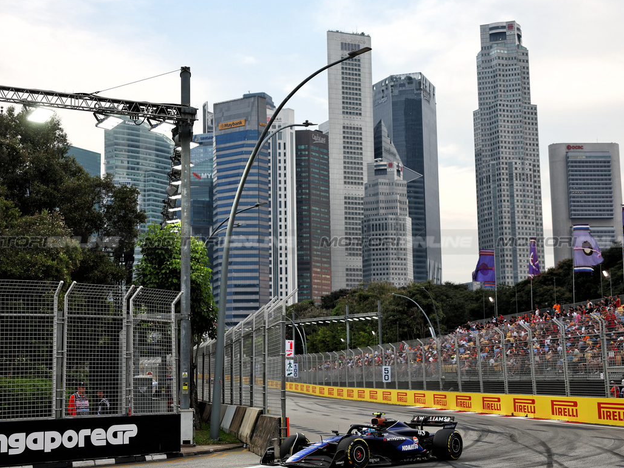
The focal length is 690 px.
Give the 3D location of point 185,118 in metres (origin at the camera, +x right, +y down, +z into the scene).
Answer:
(-3.27, -2.99, 17.86)

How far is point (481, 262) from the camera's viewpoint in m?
58.6

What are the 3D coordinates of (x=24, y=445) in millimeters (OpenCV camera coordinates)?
(-5377, 3942, 12821)

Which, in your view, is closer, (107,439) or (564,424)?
(107,439)

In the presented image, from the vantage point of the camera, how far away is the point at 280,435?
1336 cm

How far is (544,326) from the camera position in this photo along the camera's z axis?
71.3 ft

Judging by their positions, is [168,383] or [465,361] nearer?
[168,383]

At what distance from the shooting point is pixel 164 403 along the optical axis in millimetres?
14644

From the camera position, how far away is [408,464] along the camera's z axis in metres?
12.4

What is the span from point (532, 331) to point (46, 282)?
15.4 metres

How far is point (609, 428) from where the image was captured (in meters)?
17.5

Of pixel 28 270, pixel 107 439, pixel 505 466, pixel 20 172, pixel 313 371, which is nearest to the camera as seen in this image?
pixel 505 466

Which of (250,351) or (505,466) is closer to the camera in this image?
(505,466)

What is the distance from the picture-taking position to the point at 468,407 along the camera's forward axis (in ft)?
90.0

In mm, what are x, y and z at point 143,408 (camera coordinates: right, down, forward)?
(-3513, 3621, 14305)

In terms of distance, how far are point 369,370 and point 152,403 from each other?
2740 cm

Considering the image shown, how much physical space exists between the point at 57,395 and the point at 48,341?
1063 mm

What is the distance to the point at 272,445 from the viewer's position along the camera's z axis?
13.6 metres

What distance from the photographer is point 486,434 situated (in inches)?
684

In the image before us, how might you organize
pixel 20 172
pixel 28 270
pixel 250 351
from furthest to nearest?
pixel 20 172
pixel 28 270
pixel 250 351

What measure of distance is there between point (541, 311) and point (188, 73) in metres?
41.4

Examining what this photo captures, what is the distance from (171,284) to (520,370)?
1201cm

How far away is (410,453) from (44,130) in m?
26.7
